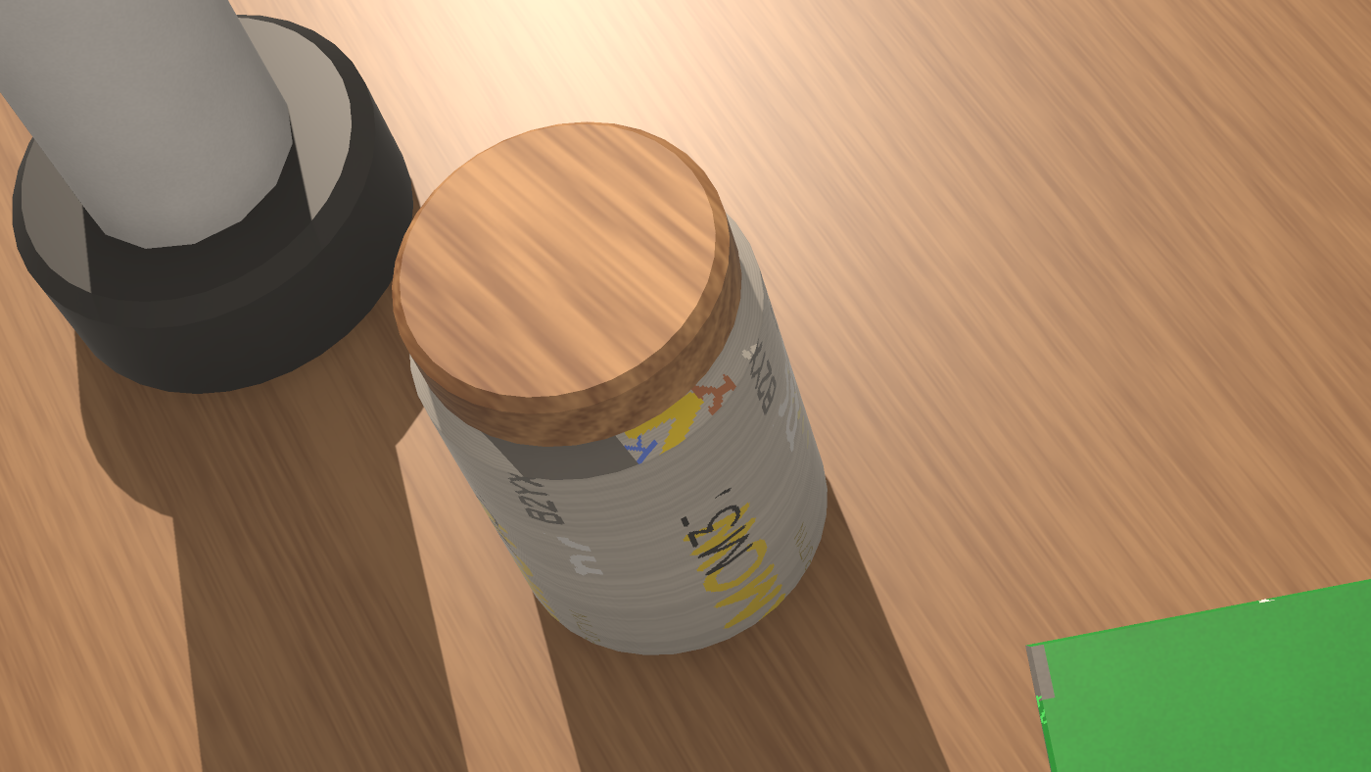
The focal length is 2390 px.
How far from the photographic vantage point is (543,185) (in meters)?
0.410

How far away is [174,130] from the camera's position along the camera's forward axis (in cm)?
47.3

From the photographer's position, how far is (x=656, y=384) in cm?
39.0

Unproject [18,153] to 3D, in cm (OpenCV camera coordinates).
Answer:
(-15.9, -5.5, 57.1)

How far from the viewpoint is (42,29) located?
0.441m

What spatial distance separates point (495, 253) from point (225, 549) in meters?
0.130

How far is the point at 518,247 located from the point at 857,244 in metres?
0.123

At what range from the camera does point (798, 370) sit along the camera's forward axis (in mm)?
496

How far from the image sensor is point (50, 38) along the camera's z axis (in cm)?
44.3

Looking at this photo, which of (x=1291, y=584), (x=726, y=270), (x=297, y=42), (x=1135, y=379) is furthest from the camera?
(x=297, y=42)

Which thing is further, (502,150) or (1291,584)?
(1291,584)

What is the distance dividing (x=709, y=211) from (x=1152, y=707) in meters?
0.110

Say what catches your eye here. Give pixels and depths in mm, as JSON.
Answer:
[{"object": "jar", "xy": [613, 385], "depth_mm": 387}]

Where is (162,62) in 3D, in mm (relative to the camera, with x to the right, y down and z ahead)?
(-101, -62, 460)

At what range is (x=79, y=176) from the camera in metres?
0.484

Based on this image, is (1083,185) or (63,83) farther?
(1083,185)

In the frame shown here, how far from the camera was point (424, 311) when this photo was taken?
1.316 ft

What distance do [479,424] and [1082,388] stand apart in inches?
5.49
